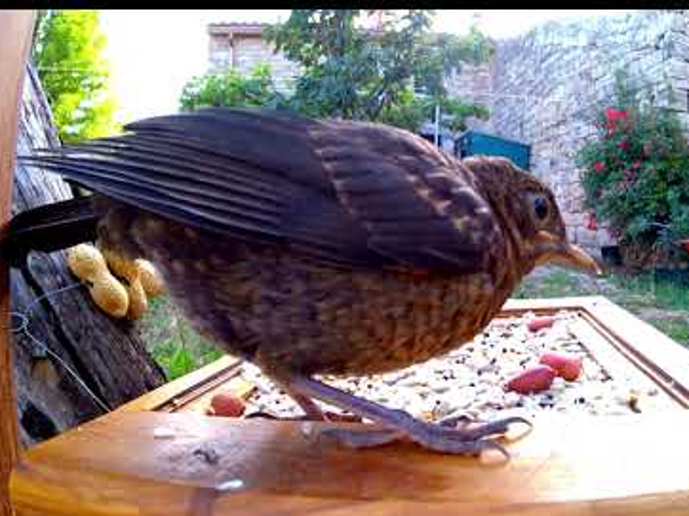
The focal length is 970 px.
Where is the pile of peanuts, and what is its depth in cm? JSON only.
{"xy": [115, 280], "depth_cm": 44.3}
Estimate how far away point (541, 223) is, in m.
0.378
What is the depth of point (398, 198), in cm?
32.1
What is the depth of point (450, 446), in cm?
31.5
